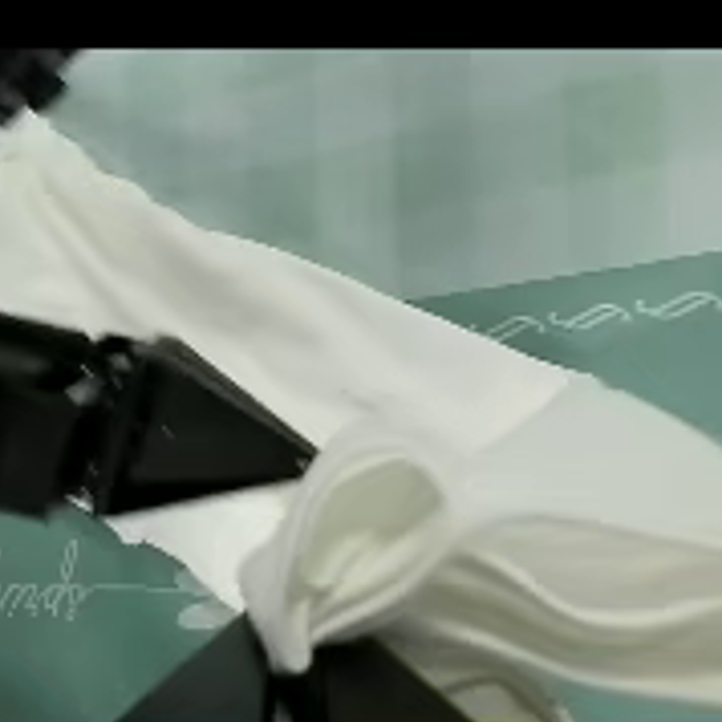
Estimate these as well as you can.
(1) checking depth order, the spot at column 184, row 679 or the spot at column 541, row 346 nearer the camera? Answer in a sentence.
Solution: Of the spot at column 184, row 679 and the spot at column 541, row 346, the camera is closer to the spot at column 184, row 679.
(2) need distance the spot at column 14, row 545 to the spot at column 87, row 115
Answer in a sentence.
Solution: Measured point to point, the spot at column 14, row 545 and the spot at column 87, row 115 are 25.6 centimeters apart.
(3) camera to the spot at column 87, row 115 longer than camera to the spot at column 651, row 148? Yes or no?
Solution: yes
